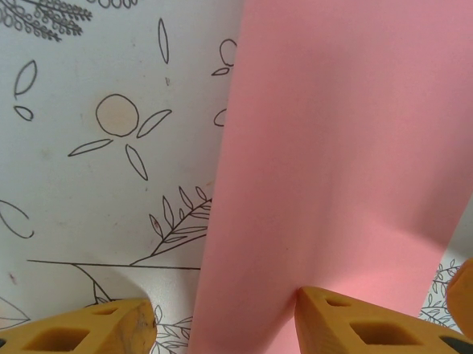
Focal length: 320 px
Measured left/right from the fingertips, the pink paper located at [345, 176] sits 3.4 centimeters right.
The pink paper has a depth from the camera of 8.6 centimeters.
